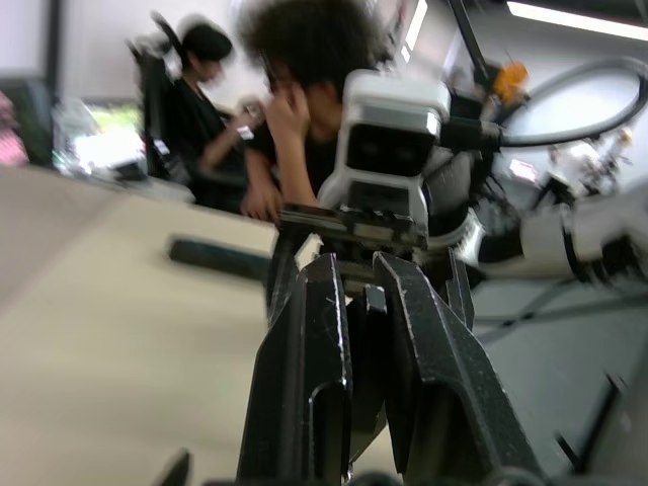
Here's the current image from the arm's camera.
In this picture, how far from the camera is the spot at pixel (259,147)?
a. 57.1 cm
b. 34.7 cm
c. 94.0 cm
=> c. 94.0 cm
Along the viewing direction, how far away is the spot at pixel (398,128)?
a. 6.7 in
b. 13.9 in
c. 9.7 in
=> a. 6.7 in
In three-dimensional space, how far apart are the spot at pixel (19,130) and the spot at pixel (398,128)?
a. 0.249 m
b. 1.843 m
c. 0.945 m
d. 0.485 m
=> c. 0.945 m
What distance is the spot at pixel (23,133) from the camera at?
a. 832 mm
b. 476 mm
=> a. 832 mm
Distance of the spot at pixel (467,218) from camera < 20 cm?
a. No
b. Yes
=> a. No
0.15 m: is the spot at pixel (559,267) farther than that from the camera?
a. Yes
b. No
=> a. Yes
